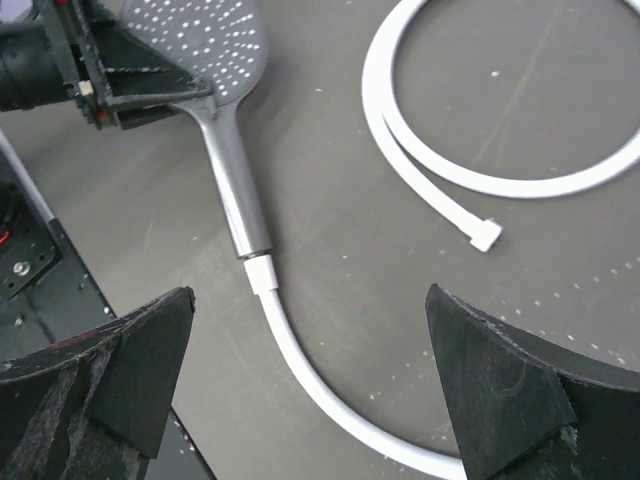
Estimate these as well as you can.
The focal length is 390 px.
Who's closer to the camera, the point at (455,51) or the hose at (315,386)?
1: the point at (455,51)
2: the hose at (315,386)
2
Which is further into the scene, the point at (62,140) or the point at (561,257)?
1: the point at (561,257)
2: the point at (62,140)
2
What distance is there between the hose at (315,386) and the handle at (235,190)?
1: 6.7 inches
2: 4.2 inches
1
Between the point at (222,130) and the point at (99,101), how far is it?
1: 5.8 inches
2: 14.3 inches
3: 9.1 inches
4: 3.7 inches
4
